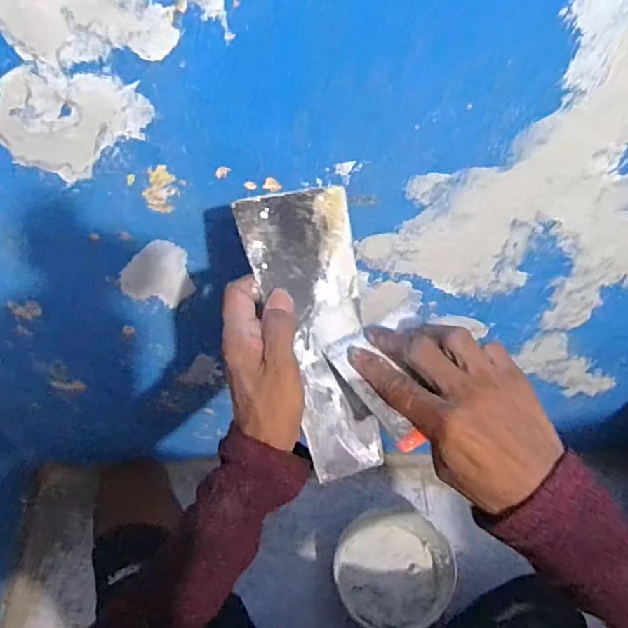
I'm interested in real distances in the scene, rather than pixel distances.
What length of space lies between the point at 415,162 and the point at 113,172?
250 mm

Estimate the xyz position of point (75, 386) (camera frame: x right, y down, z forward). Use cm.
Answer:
(-32.4, 9.8, 73.5)

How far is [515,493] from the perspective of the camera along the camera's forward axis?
1.018ft

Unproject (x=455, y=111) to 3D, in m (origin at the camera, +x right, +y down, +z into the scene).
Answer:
(0.108, -0.154, 0.415)

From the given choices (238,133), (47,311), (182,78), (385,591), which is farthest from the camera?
(385,591)

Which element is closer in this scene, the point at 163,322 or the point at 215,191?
the point at 215,191

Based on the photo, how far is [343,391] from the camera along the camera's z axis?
15.97 inches

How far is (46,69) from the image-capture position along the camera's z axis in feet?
1.24

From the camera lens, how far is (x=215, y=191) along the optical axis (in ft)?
1.55

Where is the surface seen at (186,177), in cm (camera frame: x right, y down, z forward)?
(-10.8, -11.5, 46.0)

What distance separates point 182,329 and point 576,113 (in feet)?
1.47

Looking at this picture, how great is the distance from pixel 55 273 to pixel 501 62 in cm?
45.1

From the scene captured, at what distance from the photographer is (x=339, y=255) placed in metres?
0.41

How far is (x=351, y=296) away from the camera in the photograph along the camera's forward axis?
41.1 centimetres

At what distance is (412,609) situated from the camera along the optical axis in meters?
0.83

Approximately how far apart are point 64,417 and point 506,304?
619 mm

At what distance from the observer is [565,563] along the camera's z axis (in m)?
0.31

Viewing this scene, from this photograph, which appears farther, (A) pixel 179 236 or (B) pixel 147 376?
(B) pixel 147 376

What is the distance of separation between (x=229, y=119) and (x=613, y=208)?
1.165 feet

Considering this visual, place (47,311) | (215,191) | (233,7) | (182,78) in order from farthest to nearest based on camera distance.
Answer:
1. (47,311)
2. (215,191)
3. (182,78)
4. (233,7)

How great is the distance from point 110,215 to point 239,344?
206 mm

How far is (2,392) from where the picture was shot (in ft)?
2.35

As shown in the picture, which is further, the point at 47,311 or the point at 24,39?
the point at 47,311
